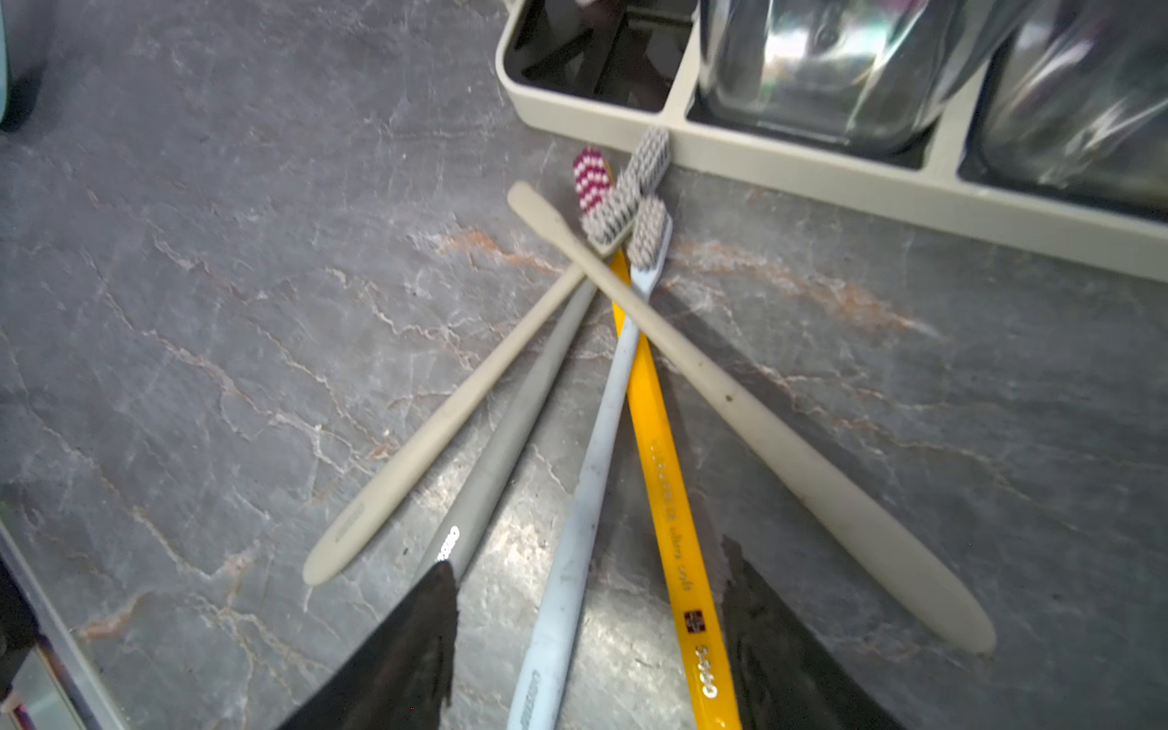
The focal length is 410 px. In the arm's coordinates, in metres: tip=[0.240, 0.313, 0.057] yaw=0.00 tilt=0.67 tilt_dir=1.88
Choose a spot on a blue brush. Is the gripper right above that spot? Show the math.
Blue brush: pixel (587, 481)
Where the gripper would land: (620, 539)
Error right in the image ≈ -0.008 m
Error up in the image ≈ 0.019 m
Image right, in the arm's axes = (cos(yaw), sin(yaw)) = (cos(0.00), sin(0.00)) = (1.000, 0.000)
Image up, in the arm's axes = (-sin(yaw), cos(yaw)) = (0.000, 1.000)
Move = error right · image right + error up · image up = -0.008 · (1.000, 0.000) + 0.019 · (0.000, 1.000) = (-0.008, 0.019) m
Target = tip + move = (0.240, 0.313) + (-0.008, 0.019) = (0.232, 0.332) m
Distance to move = √((-0.008)² + 0.019²) = 0.021 m
Lined up (within 0.02 m)? 0.021 ≥ 0.02, so no
